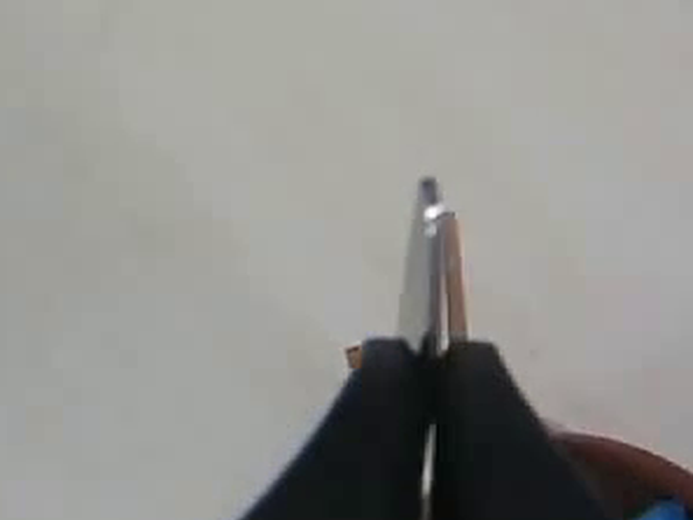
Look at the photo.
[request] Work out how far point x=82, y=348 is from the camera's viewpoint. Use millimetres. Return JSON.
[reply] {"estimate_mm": 416}
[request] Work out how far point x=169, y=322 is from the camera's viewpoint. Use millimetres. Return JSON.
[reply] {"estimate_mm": 426}
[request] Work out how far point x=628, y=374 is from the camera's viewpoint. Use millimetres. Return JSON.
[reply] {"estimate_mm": 460}
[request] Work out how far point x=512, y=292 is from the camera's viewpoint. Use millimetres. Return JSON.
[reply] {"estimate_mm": 463}
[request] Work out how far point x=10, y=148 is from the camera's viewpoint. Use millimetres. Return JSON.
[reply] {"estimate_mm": 441}
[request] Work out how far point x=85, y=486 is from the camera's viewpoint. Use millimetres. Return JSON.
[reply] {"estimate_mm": 398}
